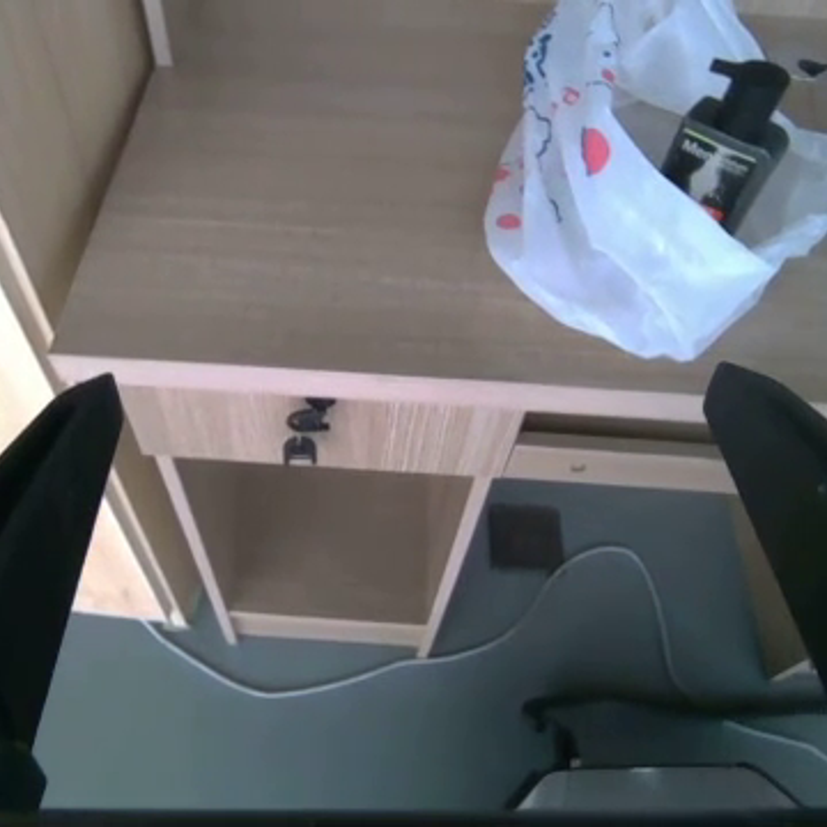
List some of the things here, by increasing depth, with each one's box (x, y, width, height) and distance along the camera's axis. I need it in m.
- black pump bottle: [662, 60, 128, 172]; 0.465 m
- wooden cabinet: [161, 457, 326, 198]; 1.019 m

